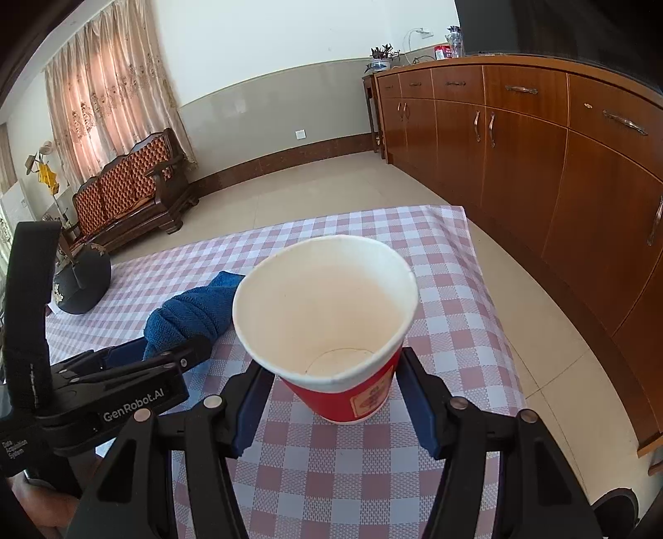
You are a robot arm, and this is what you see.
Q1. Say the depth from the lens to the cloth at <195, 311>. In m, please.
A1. Its depth is about 0.163 meters.

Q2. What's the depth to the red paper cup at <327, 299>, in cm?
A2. I'd say 11.9 centimeters.

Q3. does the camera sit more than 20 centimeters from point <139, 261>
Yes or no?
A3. Yes

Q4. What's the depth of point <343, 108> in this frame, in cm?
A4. Point <343, 108> sits about 192.4 centimeters away.

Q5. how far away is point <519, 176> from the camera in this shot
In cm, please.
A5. It's roughly 64.0 centimeters from the lens.

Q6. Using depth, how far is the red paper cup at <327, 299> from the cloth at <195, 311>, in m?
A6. Roughly 0.107 meters in a straight line.

